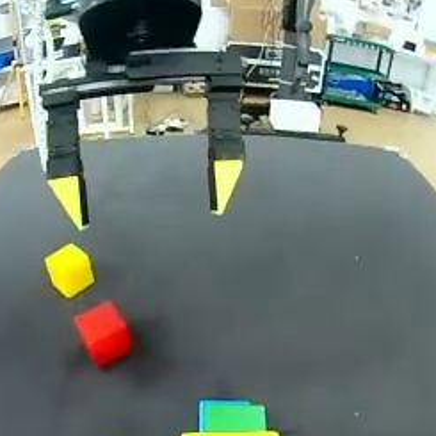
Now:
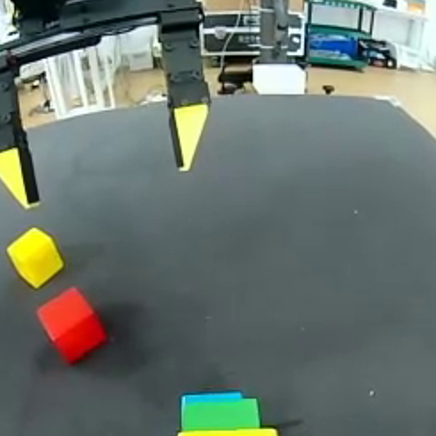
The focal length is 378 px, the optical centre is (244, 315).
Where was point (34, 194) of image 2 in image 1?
[86, 217]
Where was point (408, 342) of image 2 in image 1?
[394, 374]
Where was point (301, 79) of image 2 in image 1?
[316, 116]
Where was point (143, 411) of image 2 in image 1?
[163, 416]
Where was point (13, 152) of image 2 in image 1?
[73, 179]
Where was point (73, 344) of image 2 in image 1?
[104, 352]
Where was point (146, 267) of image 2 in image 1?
[170, 290]
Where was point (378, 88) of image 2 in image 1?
[390, 132]
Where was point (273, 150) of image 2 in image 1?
[288, 193]
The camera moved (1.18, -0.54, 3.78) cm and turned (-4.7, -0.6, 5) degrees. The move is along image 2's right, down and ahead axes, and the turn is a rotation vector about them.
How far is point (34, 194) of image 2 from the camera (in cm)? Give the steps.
Match in image 1: (86, 217)
Lens distortion: too large to triangulate
Depth: about 18.2 cm
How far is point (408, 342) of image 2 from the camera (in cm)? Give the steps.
Match in image 1: (394, 374)
Lens distortion: too large to triangulate
Depth: about 23.3 cm
